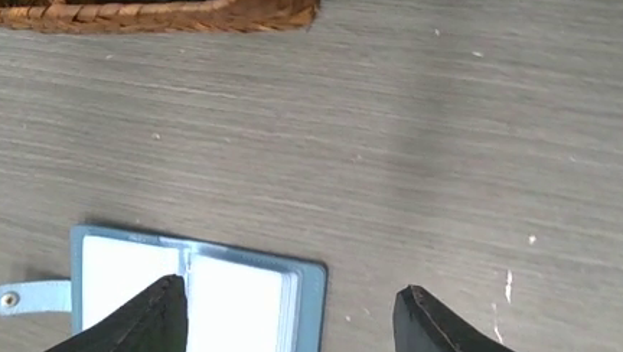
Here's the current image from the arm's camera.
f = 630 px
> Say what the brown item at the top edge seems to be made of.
Woven wicker or similar plant fibre
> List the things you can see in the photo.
An open blue case with white inside and a snap strap, the edge of a brown woven item, and dark gripper fingers are visible on a grey wood-look surface.
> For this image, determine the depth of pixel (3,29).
38.5 centimeters
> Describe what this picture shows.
A gripper's dark fingertips are seen from above a scuffed grey surface, with an open blue-edged item at the lower left and part of a brown woven object at the top left.
